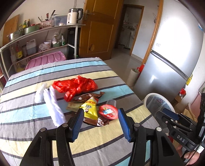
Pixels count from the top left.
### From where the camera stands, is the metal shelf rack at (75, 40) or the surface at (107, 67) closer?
the surface at (107, 67)

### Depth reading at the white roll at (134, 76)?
101 cm

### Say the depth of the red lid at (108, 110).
17 cm

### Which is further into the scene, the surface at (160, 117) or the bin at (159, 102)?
the bin at (159, 102)

